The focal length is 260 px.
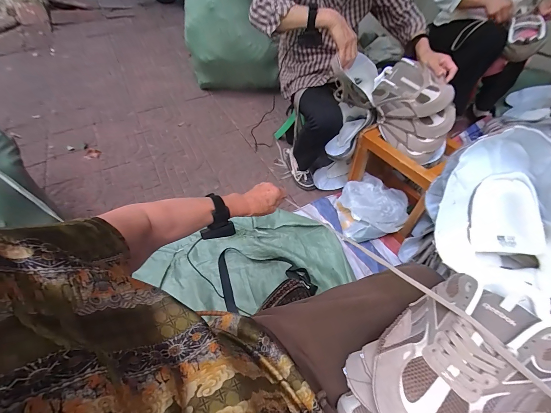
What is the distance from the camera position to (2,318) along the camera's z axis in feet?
0.578

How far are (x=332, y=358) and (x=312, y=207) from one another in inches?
29.29

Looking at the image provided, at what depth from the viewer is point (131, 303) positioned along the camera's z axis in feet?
0.849

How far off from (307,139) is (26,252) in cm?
81.1

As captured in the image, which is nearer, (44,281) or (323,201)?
(44,281)

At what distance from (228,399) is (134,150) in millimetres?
1329

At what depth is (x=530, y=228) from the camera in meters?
0.381

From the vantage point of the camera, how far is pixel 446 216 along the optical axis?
404 millimetres

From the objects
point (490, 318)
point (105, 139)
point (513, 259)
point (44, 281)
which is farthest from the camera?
point (105, 139)

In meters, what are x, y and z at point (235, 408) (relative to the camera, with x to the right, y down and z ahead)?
(-0.035, 0.177, 0.232)

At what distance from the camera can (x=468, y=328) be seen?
0.313m

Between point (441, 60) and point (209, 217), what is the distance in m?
0.773

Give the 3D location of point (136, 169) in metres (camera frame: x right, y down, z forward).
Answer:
(-0.662, -0.178, 1.265)

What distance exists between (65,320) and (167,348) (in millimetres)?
93

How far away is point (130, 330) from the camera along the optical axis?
0.244m

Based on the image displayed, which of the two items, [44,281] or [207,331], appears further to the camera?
[207,331]

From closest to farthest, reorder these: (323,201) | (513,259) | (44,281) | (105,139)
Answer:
(44,281) → (513,259) → (323,201) → (105,139)

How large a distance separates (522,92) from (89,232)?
1872 mm

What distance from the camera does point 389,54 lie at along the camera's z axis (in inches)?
55.94

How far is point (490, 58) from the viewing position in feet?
3.509

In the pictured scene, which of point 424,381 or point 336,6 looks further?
point 336,6

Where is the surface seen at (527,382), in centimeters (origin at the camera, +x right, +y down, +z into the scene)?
(27.0, 18.8, 28.4)

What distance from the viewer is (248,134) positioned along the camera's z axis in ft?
4.866
